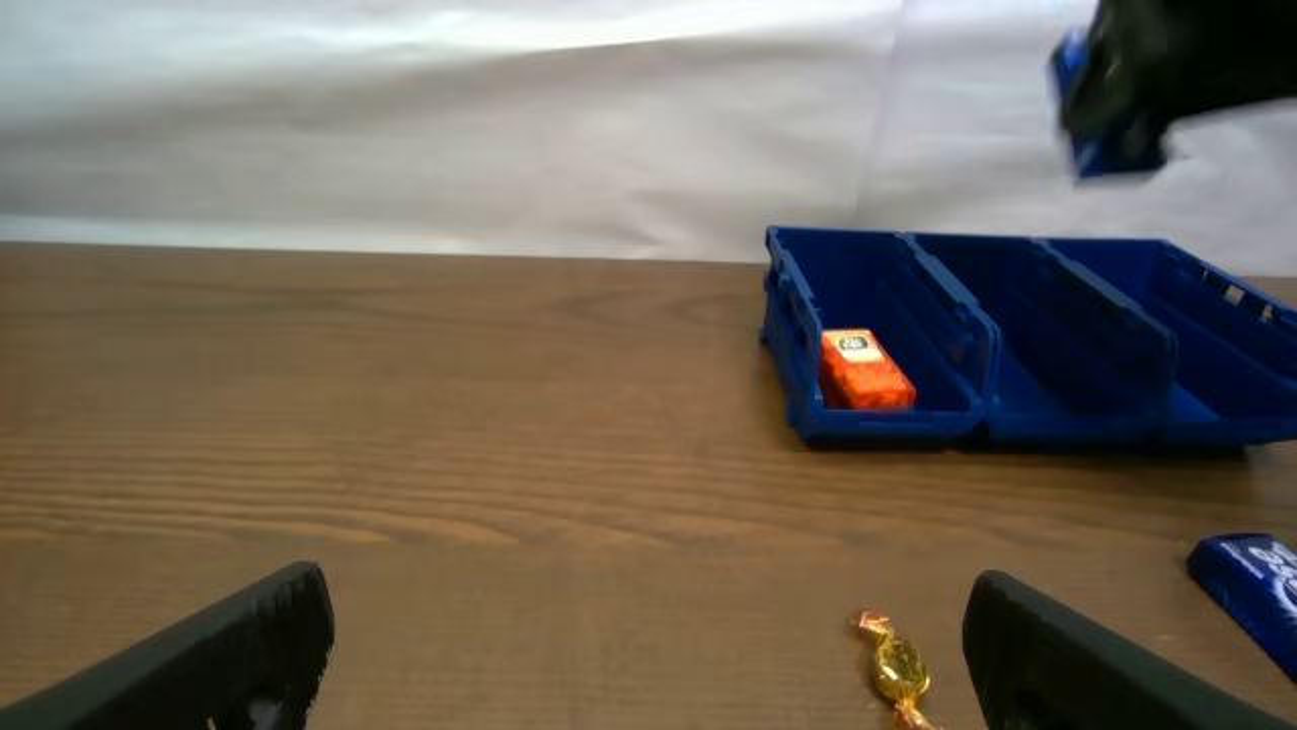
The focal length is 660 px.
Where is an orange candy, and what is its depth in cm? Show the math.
Pixel: (862, 378)
Opposite edges: (821, 370), (900, 370)
Apparent span = 900 − 821 = 79 px
Real span ≈ 4.5 cm
Depth = focal length × real span / apparent span = 660 × 4.5 / 79 = 37.6 cm
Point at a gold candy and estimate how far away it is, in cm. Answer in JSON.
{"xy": [902, 678], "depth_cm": 25.7}
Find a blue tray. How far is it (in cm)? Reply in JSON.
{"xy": [1069, 341], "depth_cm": 42.0}
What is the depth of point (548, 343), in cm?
47.5
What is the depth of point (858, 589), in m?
0.30
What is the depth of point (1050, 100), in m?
0.53
